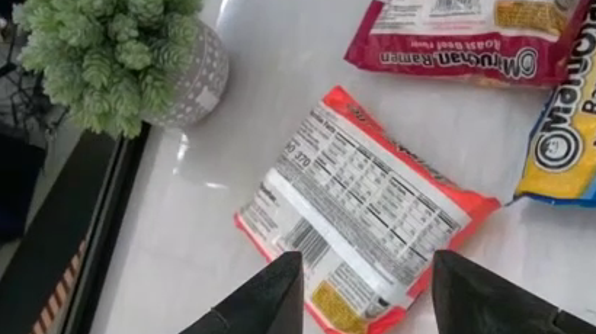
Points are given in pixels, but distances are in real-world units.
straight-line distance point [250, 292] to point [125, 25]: 27.9 centimetres
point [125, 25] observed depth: 31.6 centimetres
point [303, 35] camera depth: 37.6 centimetres
